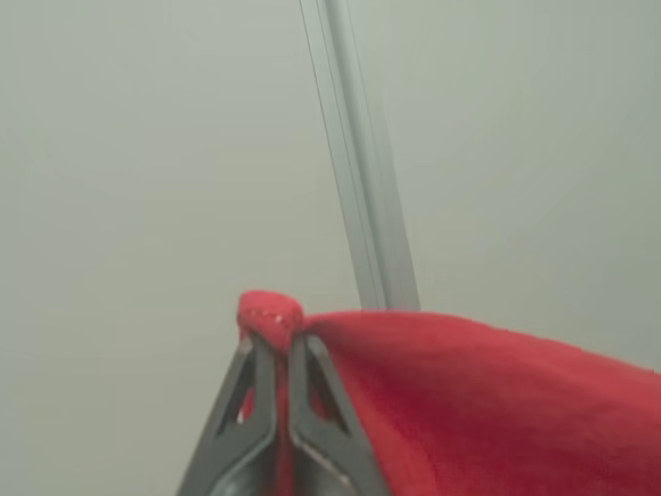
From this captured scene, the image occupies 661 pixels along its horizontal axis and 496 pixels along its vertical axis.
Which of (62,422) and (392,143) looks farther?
(392,143)

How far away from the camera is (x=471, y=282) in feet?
2.085

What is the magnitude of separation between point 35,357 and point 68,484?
11.2 cm

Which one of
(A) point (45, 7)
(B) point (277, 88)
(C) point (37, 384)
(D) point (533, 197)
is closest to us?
(C) point (37, 384)

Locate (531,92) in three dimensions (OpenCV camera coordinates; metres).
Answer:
(0.231, -0.177, 0.682)

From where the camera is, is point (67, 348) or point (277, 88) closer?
point (67, 348)

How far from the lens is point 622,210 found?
732 mm

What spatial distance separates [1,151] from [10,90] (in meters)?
0.053

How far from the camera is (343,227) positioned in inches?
22.77

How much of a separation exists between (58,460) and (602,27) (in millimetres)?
773

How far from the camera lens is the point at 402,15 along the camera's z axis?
24.44 inches

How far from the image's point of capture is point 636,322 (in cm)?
73.1

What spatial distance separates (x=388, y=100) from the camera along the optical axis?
60.5 cm

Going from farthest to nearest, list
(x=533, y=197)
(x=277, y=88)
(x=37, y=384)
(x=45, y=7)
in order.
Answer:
(x=533, y=197)
(x=277, y=88)
(x=45, y=7)
(x=37, y=384)

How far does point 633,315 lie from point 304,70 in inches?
20.06

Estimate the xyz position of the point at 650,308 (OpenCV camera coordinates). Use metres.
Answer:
(0.413, 0.079, 0.743)

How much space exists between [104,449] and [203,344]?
12.6 cm

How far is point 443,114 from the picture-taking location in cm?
63.2

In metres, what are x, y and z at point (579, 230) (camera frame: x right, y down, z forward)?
(0.301, -0.019, 0.704)

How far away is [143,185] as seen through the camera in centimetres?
50.3

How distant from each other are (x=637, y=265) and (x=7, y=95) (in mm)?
734

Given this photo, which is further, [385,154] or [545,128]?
[545,128]

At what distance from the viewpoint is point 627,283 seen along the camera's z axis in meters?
0.730
